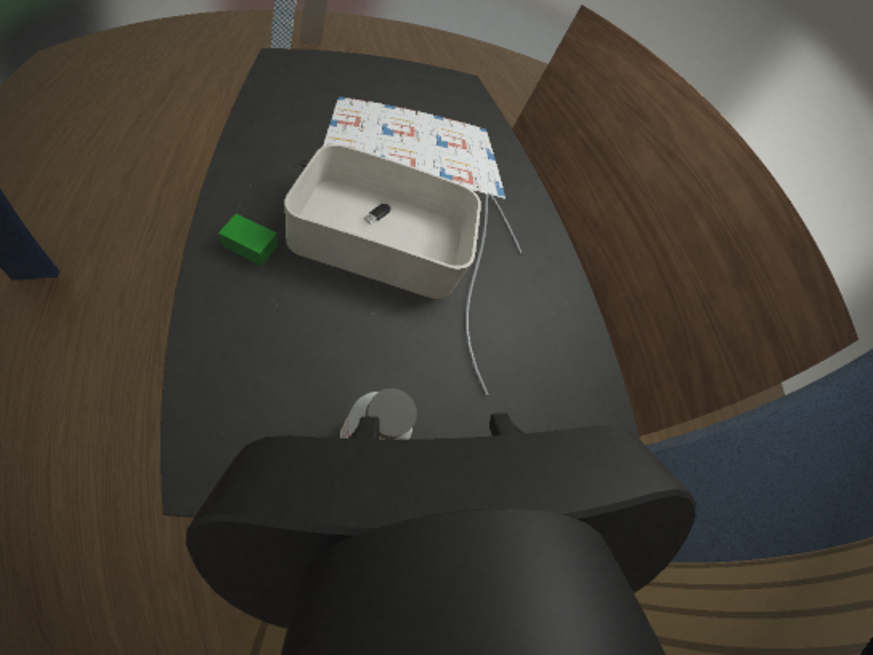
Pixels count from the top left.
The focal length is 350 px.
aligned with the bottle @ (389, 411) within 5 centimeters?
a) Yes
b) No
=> a
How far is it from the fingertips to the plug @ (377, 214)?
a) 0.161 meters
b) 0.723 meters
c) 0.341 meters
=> c
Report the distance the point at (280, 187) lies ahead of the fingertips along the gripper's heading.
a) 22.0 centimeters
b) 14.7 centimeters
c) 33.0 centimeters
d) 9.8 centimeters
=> c
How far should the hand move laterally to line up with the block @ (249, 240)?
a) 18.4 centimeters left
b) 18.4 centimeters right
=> a
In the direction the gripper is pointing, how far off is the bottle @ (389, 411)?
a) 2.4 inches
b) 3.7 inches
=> a
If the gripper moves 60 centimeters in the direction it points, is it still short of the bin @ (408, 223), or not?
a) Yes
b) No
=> b
